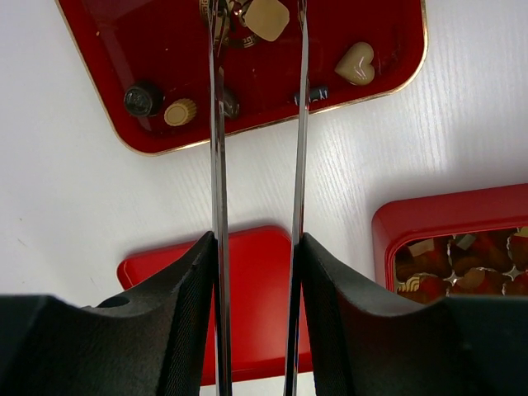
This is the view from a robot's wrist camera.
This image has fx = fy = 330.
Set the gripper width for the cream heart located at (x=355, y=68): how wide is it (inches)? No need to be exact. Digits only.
1

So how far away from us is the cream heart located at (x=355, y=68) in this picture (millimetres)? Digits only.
228

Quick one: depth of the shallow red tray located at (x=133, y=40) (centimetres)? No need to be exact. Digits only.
25

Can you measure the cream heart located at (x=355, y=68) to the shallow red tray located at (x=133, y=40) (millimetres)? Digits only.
169

